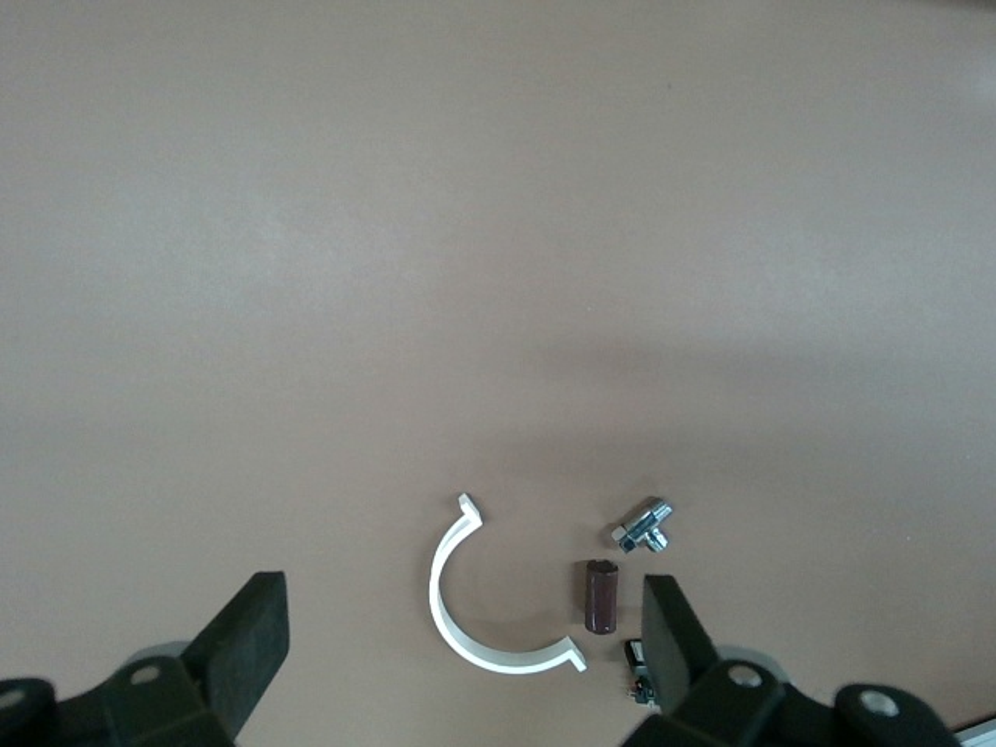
* **Wrist camera up/down from the tool axis toward the white curved clip seen at (506, 662):** down
* **the white curved clip seen at (506, 662) distance along gripper axis:** 15 inches
* **the white curved clip seen at (506, 662) lateral side relative to the gripper:** right
